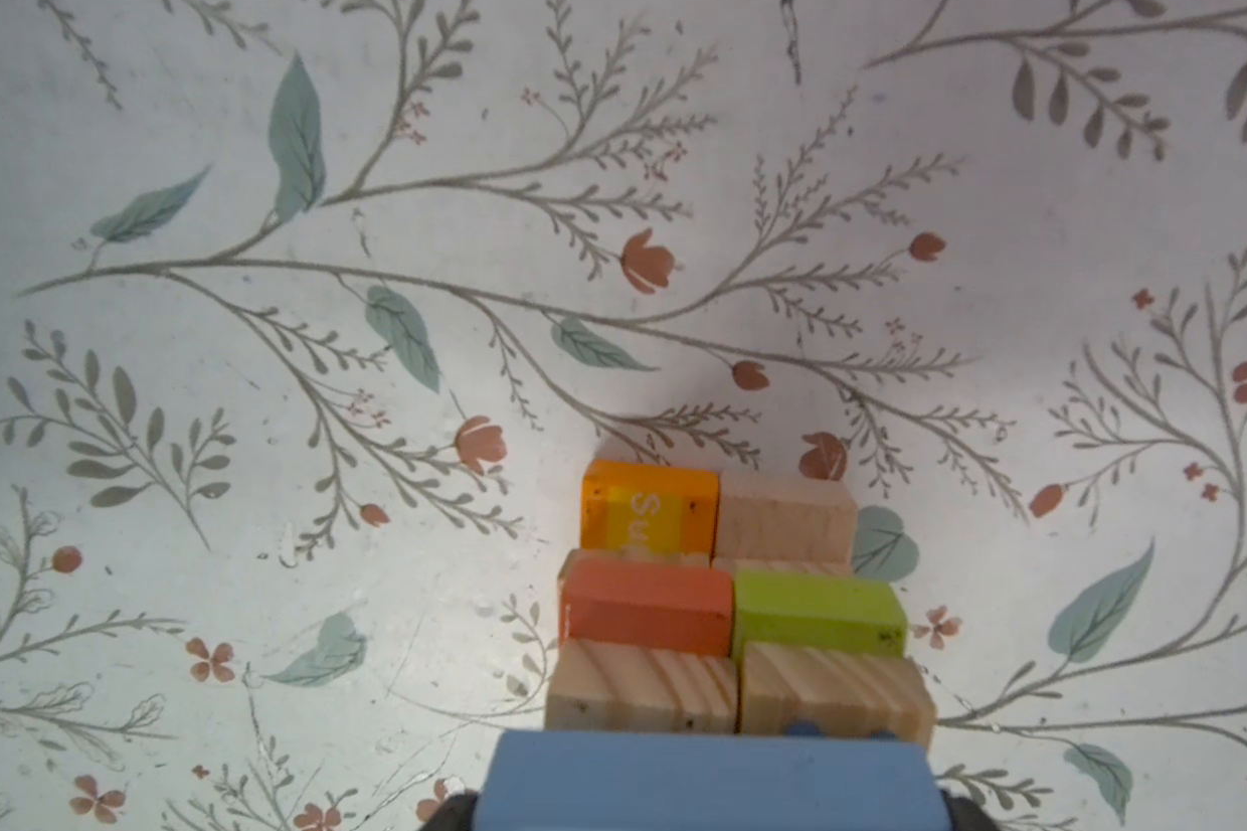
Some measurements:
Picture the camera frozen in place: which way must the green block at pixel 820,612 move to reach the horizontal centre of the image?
left

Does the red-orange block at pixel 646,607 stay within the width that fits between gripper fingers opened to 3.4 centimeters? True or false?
true

